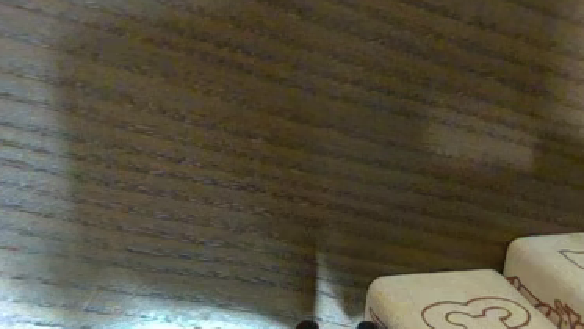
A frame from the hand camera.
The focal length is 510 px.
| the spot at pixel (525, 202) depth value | 10.1 centimetres |
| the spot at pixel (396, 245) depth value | 9.9 centimetres |
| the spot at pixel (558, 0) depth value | 8.9 centimetres |
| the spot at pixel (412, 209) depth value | 9.7 centimetres |
